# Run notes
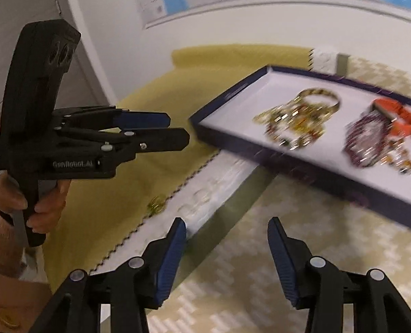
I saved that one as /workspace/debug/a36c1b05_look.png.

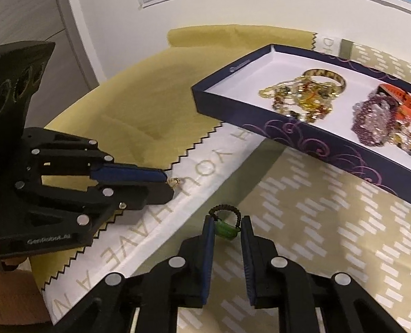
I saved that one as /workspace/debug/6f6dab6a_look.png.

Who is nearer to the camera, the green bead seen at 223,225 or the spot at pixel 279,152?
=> the green bead seen at 223,225
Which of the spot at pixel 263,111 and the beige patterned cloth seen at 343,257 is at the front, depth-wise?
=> the beige patterned cloth seen at 343,257
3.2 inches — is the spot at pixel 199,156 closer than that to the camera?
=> no
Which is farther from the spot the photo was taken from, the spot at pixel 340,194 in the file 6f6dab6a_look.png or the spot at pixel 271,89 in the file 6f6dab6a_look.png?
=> the spot at pixel 271,89 in the file 6f6dab6a_look.png
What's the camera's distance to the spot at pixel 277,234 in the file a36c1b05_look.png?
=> ~3.8 inches
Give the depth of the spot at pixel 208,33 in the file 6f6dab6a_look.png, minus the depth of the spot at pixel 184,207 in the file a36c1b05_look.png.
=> 9.8 inches
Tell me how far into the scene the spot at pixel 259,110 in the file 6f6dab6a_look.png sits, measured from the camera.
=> ~6.6 inches
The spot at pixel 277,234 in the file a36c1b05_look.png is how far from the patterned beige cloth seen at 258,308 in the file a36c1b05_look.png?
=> ~2.4 inches
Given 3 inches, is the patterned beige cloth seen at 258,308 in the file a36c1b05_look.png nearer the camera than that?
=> no
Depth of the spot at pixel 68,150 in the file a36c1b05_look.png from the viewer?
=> ~4.1 inches
